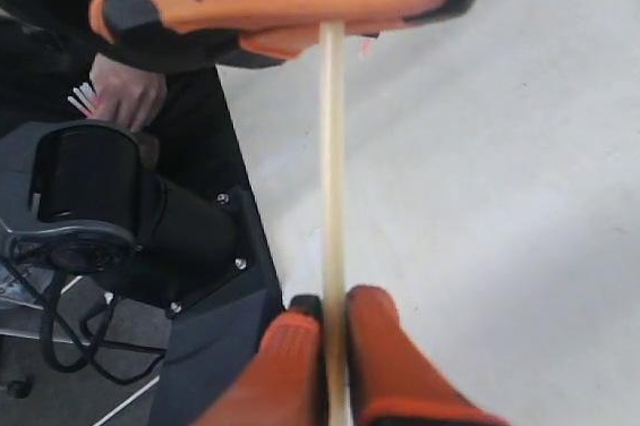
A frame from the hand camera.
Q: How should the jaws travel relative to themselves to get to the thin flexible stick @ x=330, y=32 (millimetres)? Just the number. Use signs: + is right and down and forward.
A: [-2, -64, 4]
